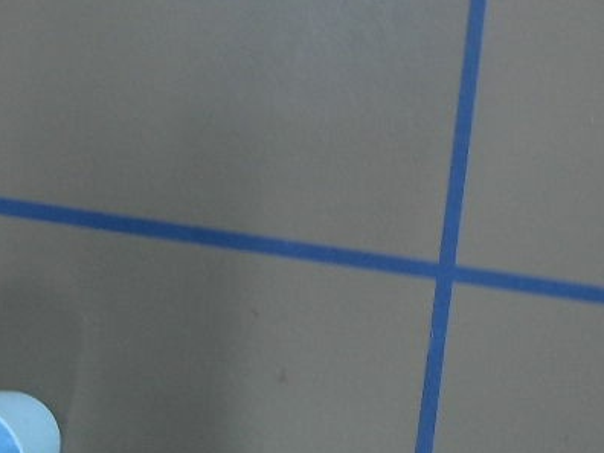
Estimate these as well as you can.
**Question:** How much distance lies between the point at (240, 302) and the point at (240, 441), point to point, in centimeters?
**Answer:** approx. 8 cm

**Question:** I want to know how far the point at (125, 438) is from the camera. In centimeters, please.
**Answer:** approx. 43 cm

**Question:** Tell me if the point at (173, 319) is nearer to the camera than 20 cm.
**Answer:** no

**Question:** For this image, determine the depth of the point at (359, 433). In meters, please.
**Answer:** approx. 0.43 m

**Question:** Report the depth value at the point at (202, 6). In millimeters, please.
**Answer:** approx. 463 mm

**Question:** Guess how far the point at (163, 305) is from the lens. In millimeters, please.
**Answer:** approx. 438 mm

